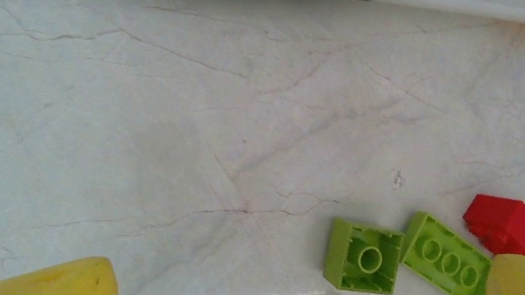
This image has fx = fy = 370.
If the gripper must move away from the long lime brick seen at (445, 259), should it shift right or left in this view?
Left
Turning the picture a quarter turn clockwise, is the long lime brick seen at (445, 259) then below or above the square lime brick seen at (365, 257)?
Below
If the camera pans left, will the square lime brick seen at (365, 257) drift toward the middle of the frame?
No
